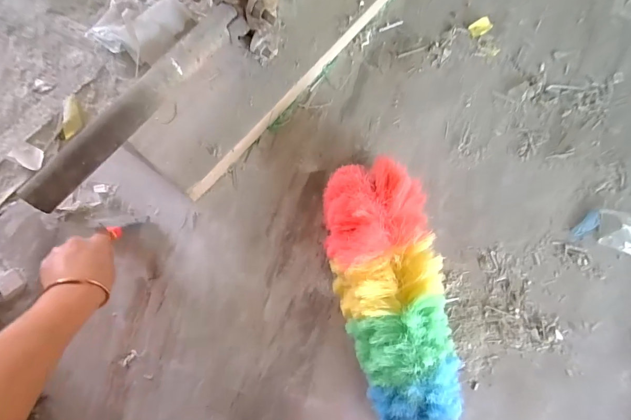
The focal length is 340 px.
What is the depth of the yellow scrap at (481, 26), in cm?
67.0
